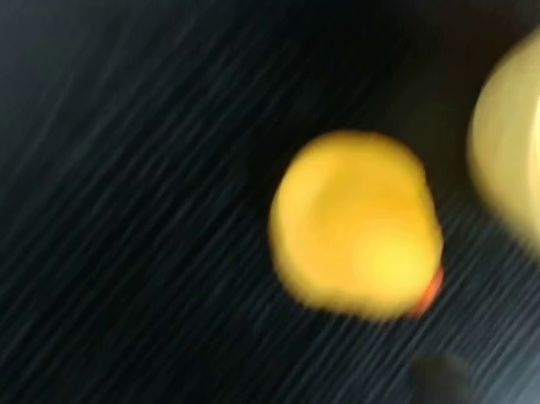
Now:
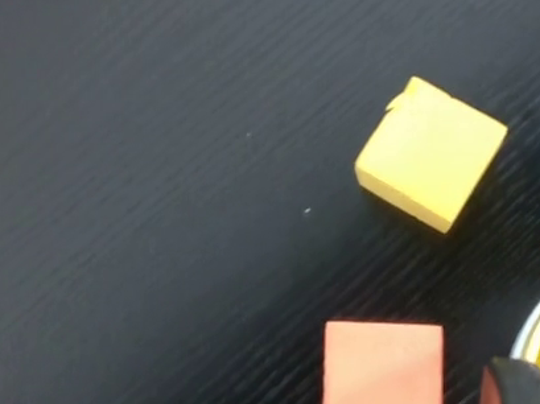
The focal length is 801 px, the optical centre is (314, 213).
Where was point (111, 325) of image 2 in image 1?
out of view
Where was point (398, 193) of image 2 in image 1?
out of view
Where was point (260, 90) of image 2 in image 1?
out of view
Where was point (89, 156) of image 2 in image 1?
out of view
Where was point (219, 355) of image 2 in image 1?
out of view
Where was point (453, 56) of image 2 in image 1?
out of view
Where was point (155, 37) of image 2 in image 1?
out of view
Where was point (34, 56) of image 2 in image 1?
out of view
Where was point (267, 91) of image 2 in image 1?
out of view
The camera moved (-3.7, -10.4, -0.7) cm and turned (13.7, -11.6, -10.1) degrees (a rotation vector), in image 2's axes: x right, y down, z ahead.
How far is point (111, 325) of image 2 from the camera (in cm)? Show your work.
Same point in image 1: out of view, so can't triangulate
Depth by eye ~ 31.4 cm
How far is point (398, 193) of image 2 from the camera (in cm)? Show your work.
Same point in image 1: out of view, so can't triangulate
Depth by eye ~ 28.1 cm
